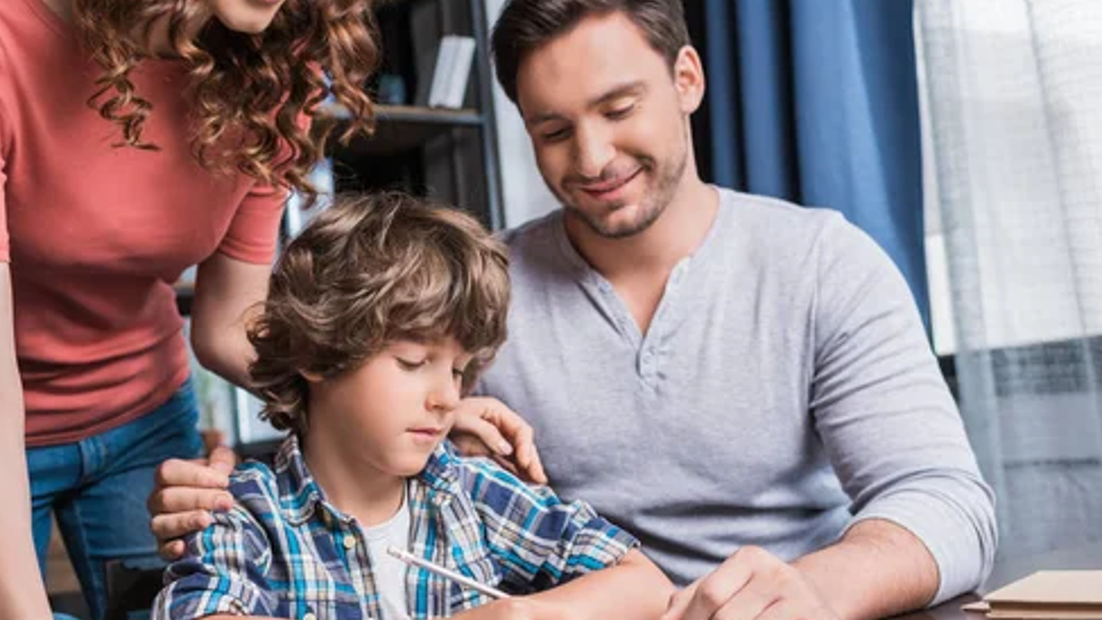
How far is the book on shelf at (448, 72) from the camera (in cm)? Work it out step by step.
Opposite edges: (457, 35), (441, 108)
Real size ≈ 18.0 cm
Apparent size = √((457 − 441)² + (108 − 35)²) = 75 px
Focal length ≈ 1390 px
Distance = focal length × real size / apparent size = 1390 × 18.0 / 75 = 333.6 cm
